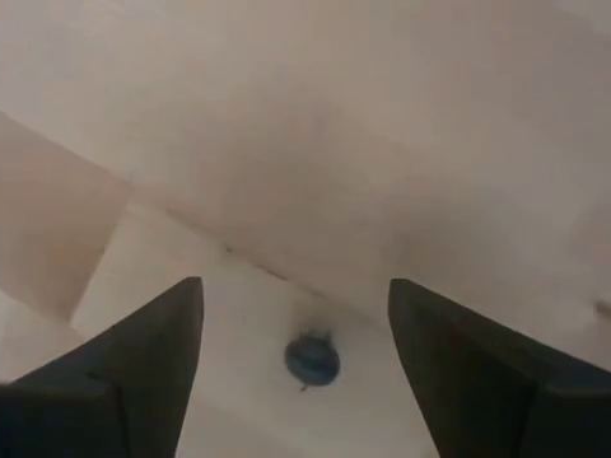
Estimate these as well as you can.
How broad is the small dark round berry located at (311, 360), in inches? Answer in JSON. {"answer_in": 0.6}
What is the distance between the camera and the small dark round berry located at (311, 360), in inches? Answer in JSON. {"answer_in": 4.7}
